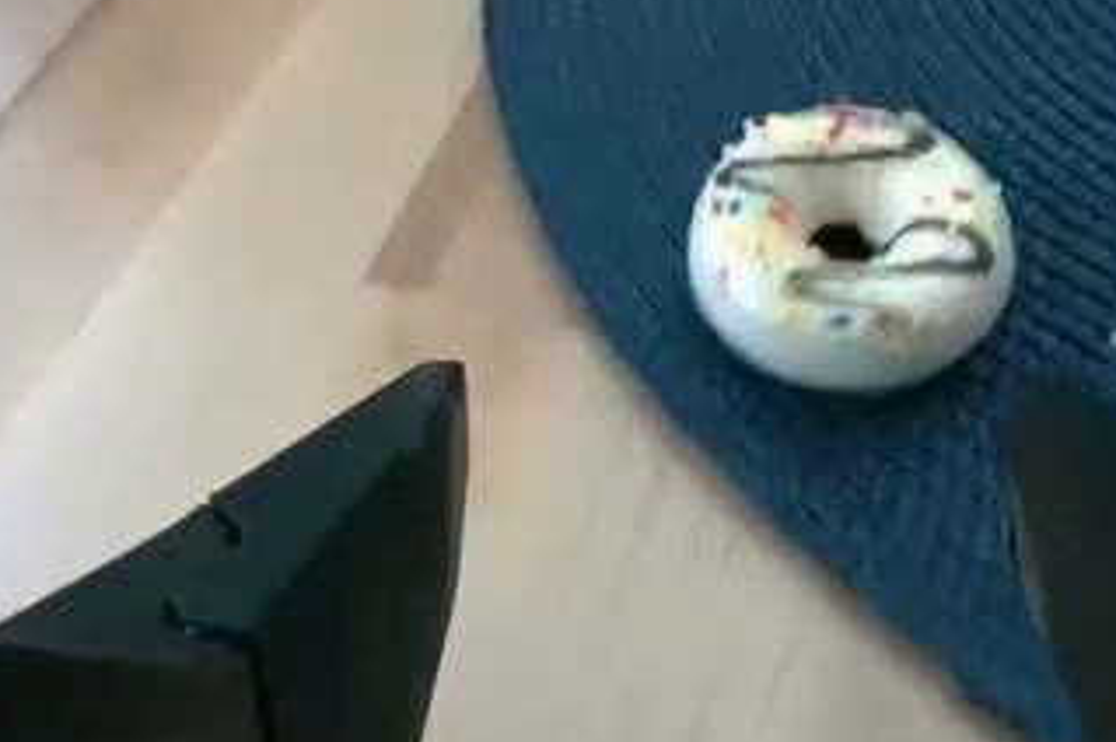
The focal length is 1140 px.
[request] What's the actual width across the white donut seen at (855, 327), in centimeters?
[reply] That'd be about 4.9 cm.
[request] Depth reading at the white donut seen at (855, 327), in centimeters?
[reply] Maybe 16.3 cm.
